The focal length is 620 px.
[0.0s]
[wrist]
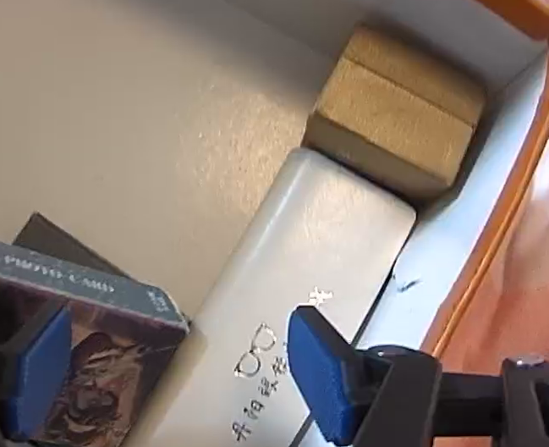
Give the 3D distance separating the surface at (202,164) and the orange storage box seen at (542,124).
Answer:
14.8cm
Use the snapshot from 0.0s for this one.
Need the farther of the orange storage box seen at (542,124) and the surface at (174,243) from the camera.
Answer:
the surface at (174,243)
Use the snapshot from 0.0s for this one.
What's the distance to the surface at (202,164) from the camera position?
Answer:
27.3cm
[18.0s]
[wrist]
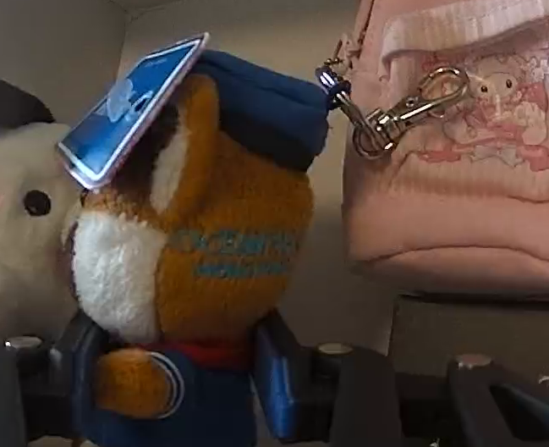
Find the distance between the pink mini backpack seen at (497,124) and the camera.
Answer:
15.7cm
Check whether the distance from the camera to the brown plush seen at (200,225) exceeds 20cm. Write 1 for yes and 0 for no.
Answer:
0
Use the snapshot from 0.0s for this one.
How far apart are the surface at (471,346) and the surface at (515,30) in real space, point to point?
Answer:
12.8cm
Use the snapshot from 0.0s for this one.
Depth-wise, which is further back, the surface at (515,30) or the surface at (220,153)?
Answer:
the surface at (220,153)
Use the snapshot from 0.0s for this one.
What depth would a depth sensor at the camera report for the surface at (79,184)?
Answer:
26.6cm
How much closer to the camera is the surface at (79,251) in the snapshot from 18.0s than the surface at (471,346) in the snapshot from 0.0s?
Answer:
13.4cm
